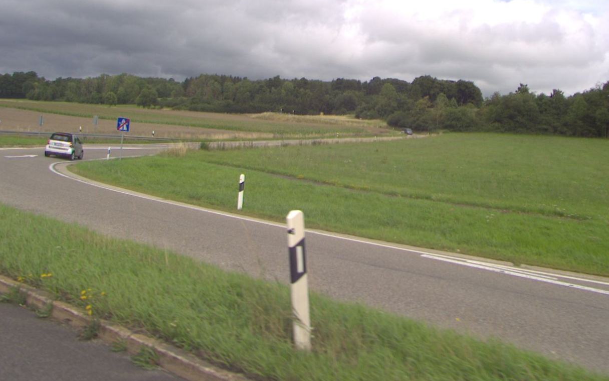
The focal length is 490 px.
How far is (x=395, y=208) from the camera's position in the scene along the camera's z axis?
16.1 metres

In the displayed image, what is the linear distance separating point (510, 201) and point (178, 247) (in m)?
16.8

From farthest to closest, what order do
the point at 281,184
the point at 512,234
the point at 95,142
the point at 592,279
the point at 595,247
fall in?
the point at 95,142
the point at 281,184
the point at 512,234
the point at 595,247
the point at 592,279

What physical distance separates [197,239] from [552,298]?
585 cm

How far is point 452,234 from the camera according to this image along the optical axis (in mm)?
12579

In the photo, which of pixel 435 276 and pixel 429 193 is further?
pixel 429 193

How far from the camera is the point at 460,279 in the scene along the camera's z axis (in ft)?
25.7

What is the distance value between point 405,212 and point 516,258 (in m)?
5.31

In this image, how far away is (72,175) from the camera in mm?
20057

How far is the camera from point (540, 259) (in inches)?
421

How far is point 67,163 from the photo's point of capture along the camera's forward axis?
2818 cm

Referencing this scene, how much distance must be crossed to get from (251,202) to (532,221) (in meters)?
8.75

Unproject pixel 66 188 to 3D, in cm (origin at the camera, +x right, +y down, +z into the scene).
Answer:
(-697, -7, 1493)

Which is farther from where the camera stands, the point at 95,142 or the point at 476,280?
the point at 95,142

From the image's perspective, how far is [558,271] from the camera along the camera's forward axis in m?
9.80

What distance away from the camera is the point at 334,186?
20.9 m

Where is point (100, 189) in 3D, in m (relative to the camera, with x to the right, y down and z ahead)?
(-6.34, -0.03, 15.85)

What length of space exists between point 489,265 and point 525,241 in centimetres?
360

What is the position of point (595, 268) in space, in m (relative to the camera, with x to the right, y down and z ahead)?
(6.14, 1.58, 10.17)

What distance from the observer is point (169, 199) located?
15.3m

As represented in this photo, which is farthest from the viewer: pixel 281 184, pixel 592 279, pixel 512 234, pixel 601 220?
pixel 281 184

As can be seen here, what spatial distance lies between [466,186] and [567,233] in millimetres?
12811

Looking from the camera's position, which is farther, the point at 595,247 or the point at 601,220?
the point at 601,220
